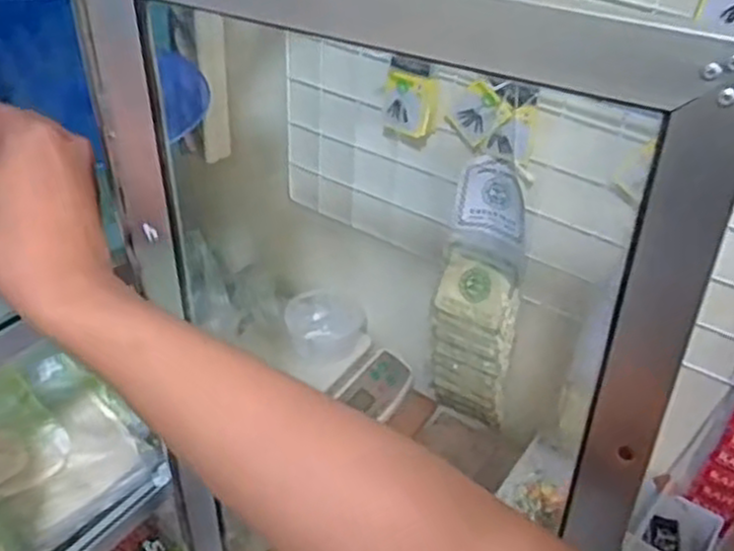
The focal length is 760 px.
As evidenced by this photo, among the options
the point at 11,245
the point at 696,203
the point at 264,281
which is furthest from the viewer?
the point at 264,281

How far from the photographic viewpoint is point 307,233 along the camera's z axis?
38.68 inches

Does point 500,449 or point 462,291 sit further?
point 500,449

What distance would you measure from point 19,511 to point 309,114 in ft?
1.654

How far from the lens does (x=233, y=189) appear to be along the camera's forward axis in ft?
3.273

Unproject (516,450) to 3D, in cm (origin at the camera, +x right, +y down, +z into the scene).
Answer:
(19.1, 22.2, 98.0)

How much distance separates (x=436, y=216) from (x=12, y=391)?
0.453 metres

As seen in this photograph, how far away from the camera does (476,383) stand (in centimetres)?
91.4

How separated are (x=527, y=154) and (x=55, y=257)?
1.580 ft

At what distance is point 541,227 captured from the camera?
779 millimetres

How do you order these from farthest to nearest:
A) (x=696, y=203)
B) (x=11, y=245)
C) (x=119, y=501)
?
1. (x=119, y=501)
2. (x=11, y=245)
3. (x=696, y=203)

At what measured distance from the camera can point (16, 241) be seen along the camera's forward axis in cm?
37.7

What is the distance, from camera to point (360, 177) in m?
0.891

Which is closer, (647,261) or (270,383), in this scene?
(647,261)

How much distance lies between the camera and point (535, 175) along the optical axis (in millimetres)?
744

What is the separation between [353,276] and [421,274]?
4.19 inches

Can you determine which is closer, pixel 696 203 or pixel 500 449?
pixel 696 203

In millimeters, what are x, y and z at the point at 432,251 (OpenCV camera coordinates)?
(76, -28, 881)

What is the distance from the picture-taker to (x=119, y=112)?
14.94 inches

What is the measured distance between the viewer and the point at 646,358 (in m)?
0.315

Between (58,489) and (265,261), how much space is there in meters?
0.496

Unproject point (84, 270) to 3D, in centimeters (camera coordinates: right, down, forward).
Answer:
(-13.7, -0.3, 38.1)

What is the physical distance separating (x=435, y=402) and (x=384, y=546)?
68.1 centimetres
